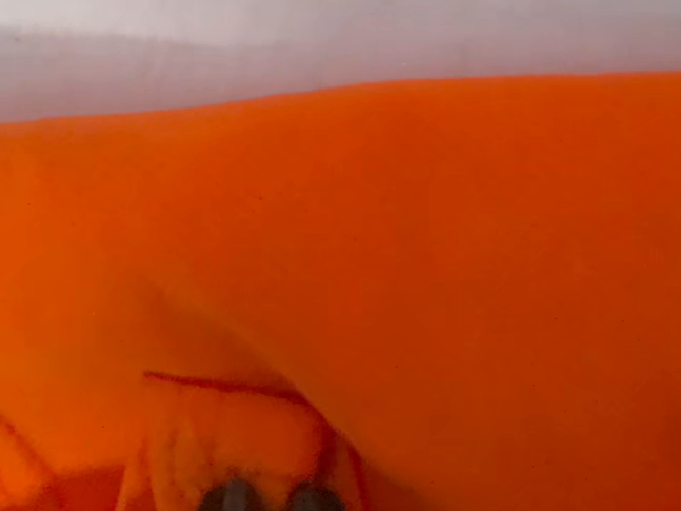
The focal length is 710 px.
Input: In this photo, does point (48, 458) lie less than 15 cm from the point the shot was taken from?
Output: yes
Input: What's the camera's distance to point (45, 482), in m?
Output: 0.108 m
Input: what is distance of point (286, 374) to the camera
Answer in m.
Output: 0.089 m
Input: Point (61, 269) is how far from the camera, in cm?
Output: 8.8 cm
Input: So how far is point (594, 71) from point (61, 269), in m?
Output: 0.069 m
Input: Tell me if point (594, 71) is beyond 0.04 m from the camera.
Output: yes
